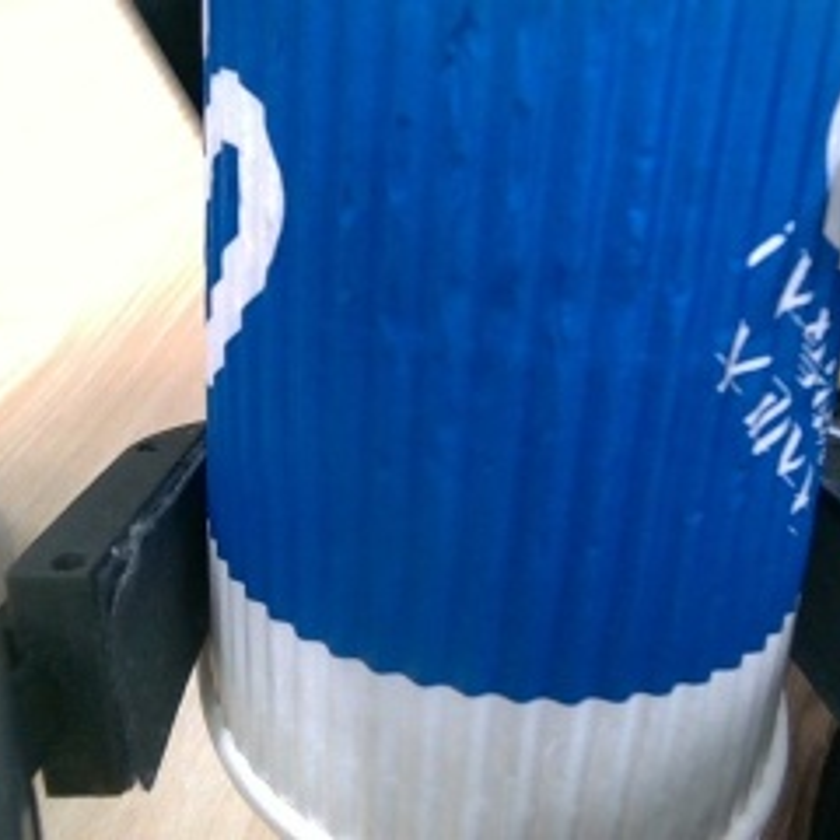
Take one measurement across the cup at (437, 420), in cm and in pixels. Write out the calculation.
True size: about 5.2 cm
Endpoints: (211, 420), (827, 420)
Apparent size = 827 - 211 = 616 px
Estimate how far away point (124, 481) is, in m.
0.077
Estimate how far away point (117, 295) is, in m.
0.266
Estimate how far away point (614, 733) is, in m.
0.063
